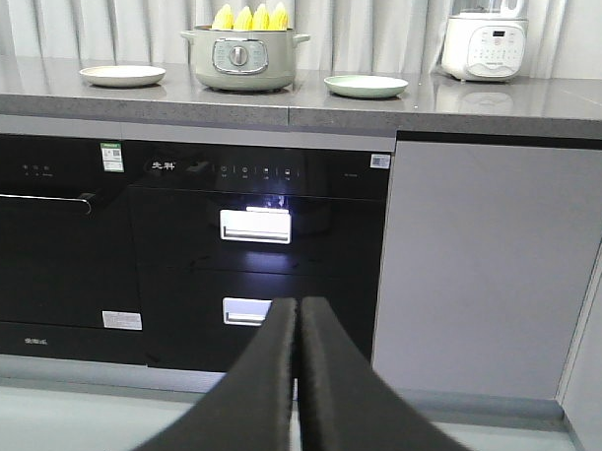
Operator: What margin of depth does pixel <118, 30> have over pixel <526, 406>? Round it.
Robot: 1 foot.
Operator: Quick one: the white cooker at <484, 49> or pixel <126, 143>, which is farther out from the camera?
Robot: The white cooker at <484, 49>.
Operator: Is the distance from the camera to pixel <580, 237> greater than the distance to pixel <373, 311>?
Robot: No.
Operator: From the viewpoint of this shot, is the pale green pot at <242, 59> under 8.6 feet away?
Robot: Yes.
